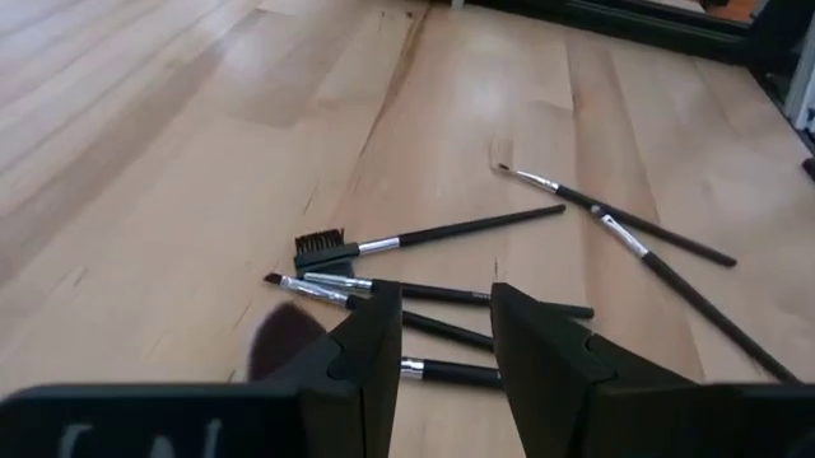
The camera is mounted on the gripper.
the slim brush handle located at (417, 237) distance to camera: 8.1 inches
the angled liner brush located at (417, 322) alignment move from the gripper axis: left 0.3 inches and down 1.6 inches
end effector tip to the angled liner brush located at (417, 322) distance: 2.8 inches
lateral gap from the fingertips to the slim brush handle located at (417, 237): left 0.3 inches
